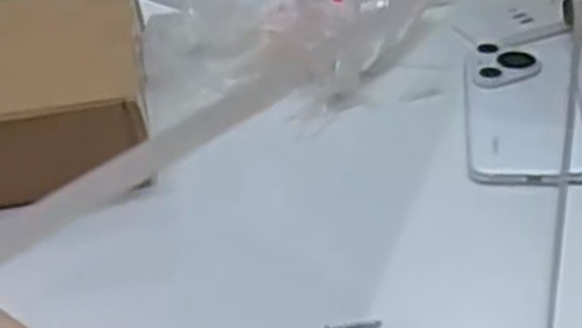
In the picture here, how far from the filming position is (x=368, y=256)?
0.521m

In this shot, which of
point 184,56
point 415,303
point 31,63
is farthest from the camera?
point 184,56

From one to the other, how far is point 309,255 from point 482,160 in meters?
0.131

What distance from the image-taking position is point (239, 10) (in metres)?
0.720

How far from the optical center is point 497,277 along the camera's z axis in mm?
503

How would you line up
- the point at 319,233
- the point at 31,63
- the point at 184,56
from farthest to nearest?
the point at 184,56
the point at 31,63
the point at 319,233

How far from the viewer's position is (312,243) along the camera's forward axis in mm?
531

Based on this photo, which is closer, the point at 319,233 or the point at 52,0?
the point at 319,233

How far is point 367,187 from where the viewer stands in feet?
1.877

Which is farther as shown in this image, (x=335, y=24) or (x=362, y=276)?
(x=335, y=24)

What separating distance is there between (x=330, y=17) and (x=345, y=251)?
0.753ft

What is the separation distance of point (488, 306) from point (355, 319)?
6.6cm

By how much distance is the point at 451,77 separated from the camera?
2.181 feet

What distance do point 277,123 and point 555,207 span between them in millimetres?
184

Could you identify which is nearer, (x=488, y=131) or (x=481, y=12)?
(x=488, y=131)

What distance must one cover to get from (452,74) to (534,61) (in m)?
0.054

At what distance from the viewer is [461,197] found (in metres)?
0.557

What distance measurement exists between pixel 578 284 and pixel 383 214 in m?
0.111

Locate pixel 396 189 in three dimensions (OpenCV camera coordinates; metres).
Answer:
(0.060, 0.015, 0.567)

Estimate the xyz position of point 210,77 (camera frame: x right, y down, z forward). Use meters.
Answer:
(-0.056, -0.060, 0.686)

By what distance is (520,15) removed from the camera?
727 mm

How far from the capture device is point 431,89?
660 mm

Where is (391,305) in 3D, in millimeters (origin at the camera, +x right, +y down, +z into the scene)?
(49, 69, 487)
